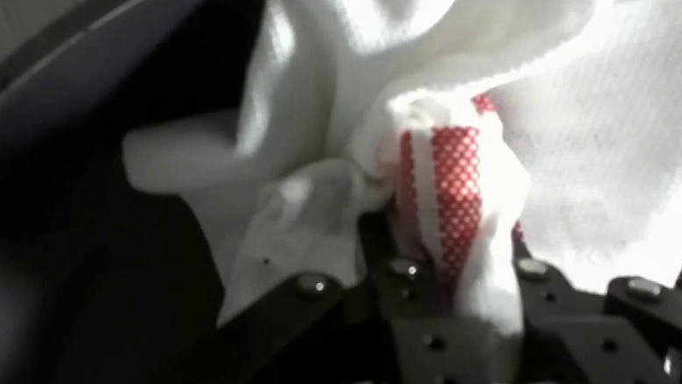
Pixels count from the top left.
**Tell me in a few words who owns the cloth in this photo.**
Can't tell from the photo.

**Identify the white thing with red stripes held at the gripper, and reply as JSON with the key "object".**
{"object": "cloth towel"}

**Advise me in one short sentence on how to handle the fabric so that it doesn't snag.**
Lift it gently and slowly, keeping loose folds clear of the gripper's joints.

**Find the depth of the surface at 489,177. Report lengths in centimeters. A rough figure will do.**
14 cm

